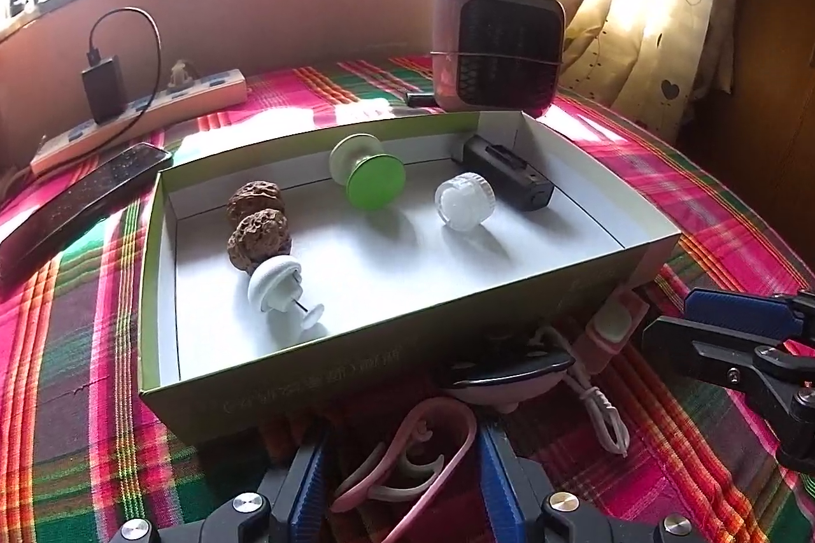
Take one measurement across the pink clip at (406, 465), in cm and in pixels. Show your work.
True size ~ 1.9 cm
Edge pixels: (387, 448), (437, 492)
Apparent size = sqrt((437 - 387)**2 + (492 - 448)**2) = 67 px
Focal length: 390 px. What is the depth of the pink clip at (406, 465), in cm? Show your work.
Depth = focal length * true size / apparent size = 390 * 1.9 / 67 = 11.1 cm
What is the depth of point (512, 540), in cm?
7.3
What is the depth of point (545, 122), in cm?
33.3
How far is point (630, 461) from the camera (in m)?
0.13
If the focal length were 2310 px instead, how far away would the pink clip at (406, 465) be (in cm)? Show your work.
Depth = focal length * true size / apparent size = 2310 * 1.9 / 67 = 65.5 cm
